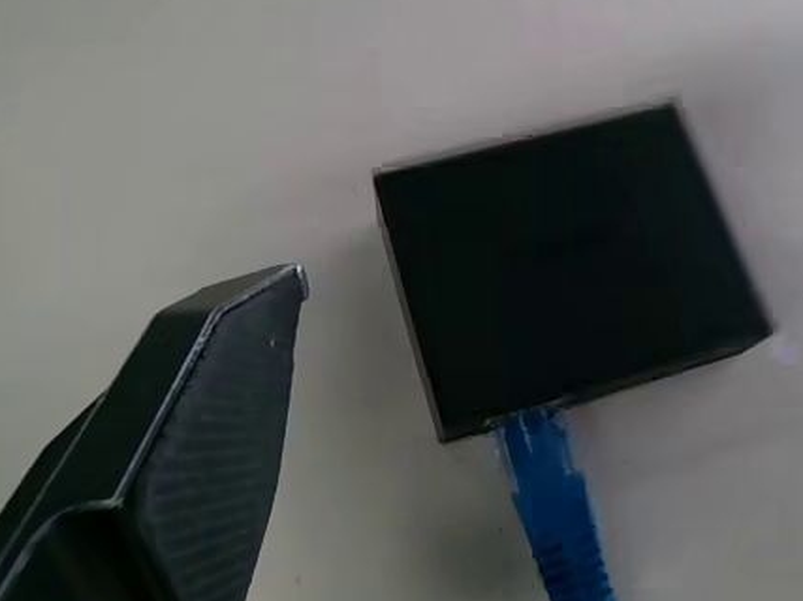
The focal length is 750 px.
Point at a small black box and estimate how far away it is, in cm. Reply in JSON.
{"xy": [566, 261], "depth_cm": 11.5}
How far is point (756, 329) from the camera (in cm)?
11.2
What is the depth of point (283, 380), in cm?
9.0
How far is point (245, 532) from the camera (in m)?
0.076
